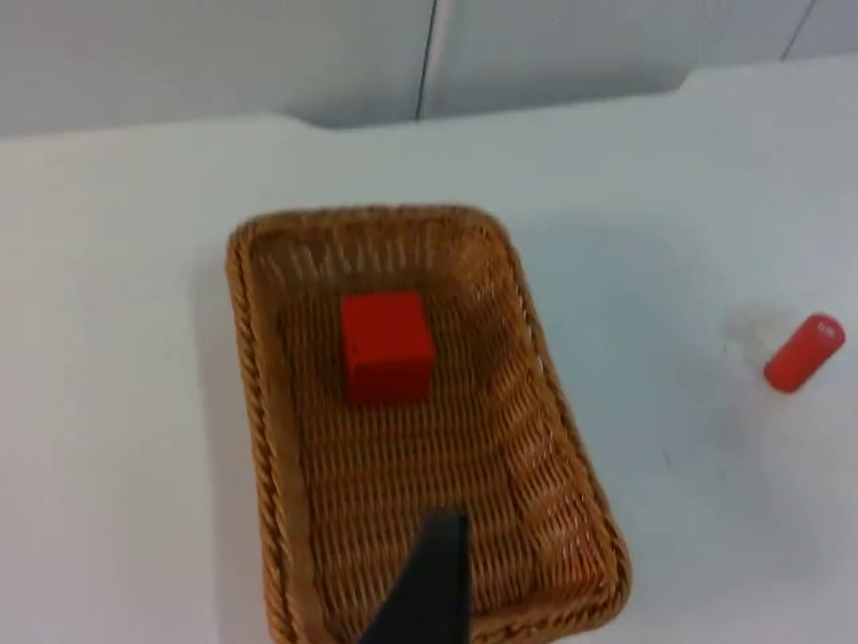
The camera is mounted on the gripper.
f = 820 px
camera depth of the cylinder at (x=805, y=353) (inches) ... 22.7
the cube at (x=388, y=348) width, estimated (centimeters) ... 5.6
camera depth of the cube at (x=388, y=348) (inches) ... 19.5
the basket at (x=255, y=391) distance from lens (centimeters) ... 46.7
